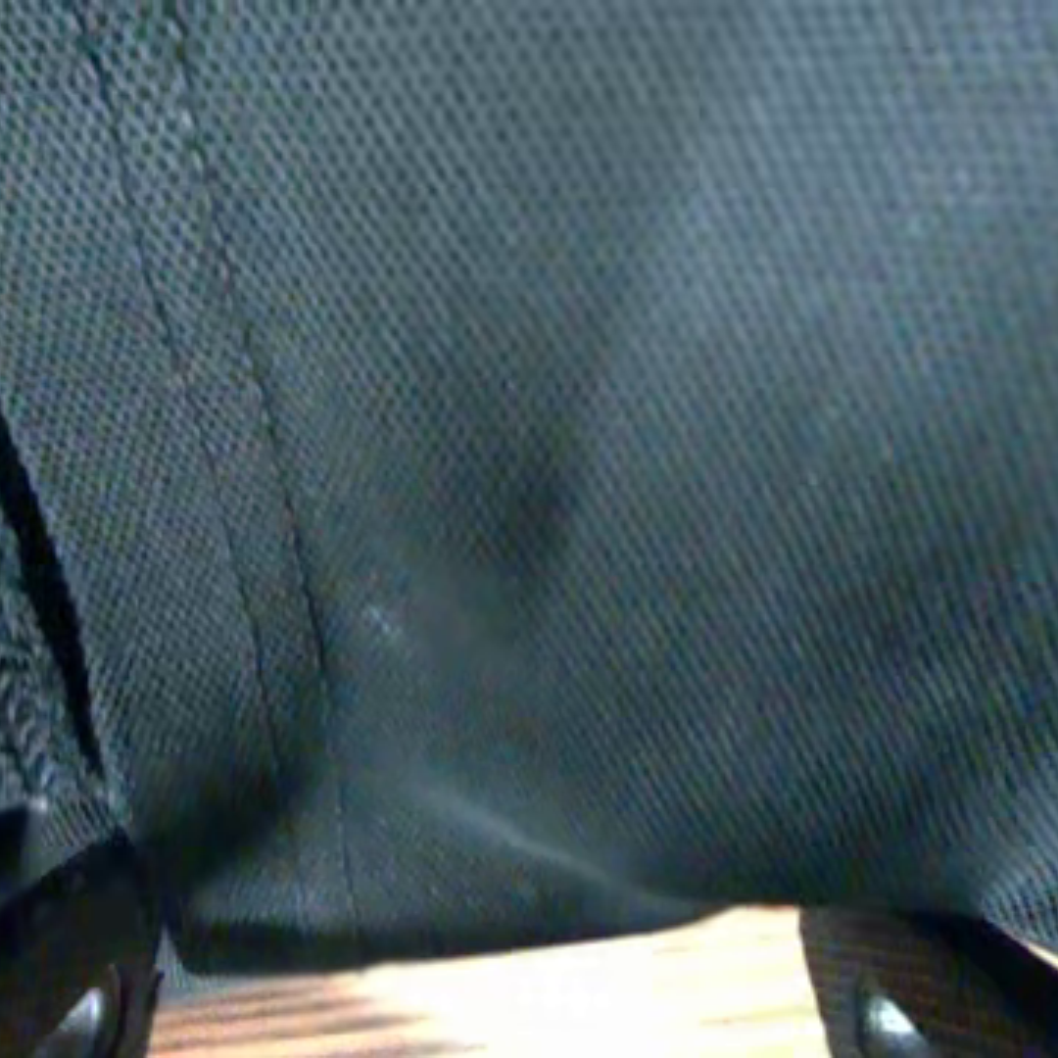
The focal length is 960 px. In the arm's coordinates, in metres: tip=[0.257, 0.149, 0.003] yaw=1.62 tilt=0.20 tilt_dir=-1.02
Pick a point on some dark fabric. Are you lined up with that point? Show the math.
Dark fabric: at (592, 468)
Where the gripper would land: (499, 876)
Gap right in the picture ≈ 0.007 m
Gap up in the picture ≈ 0.047 m
Picture right, in the arm's axes = (cos(yaw), sin(yaw)) = (cos(1.62), sin(1.62)) = (-0.049, 0.999)
Picture up, in the arm's axes = (-sin(yaw), cos(yaw)) = (-0.999, -0.049)
Move = gap right × picture right + gap up × picture up = 0.007 × (-0.049, 0.999) + 0.047 × (-0.999, -0.049) = (-0.047, 0.005) m
Goal = tip + move = (0.257, 0.149) + (-0.047, 0.005) = (0.210, 0.154) m
Distance to move = √((-0.047)² + 0.005²) = 0.047 m
Lined up (within 0.02 m)? 0.047 ≥ 0.02, so no
